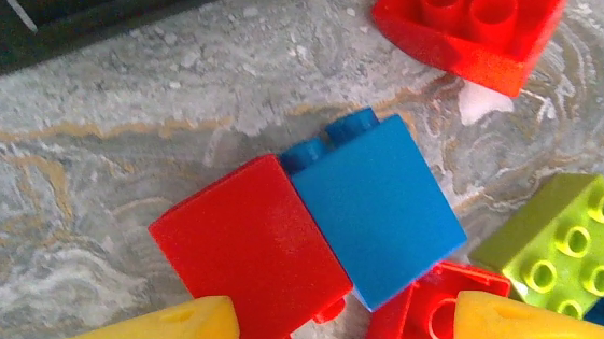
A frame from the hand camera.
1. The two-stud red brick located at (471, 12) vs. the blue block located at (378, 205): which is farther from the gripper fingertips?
The two-stud red brick.
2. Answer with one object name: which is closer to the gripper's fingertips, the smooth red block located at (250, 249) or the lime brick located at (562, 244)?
The smooth red block.
